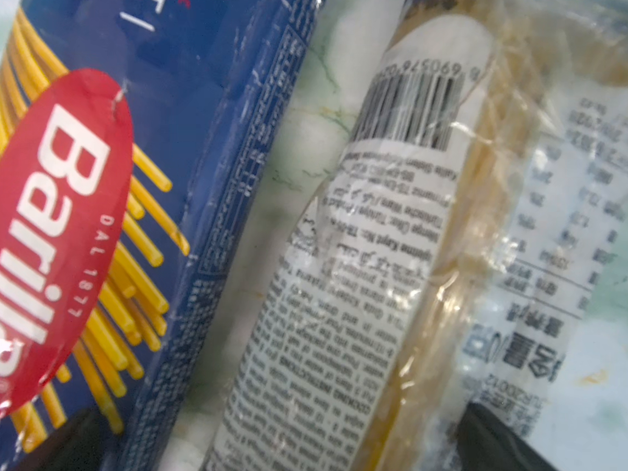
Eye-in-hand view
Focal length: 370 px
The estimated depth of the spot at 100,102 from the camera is 3.2 in.
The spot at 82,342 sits 3.3 in from the camera.
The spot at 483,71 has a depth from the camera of 3.7 in.
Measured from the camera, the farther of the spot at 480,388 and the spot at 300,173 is the spot at 300,173.
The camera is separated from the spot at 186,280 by 3.6 in.
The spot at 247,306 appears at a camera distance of 4.9 in.
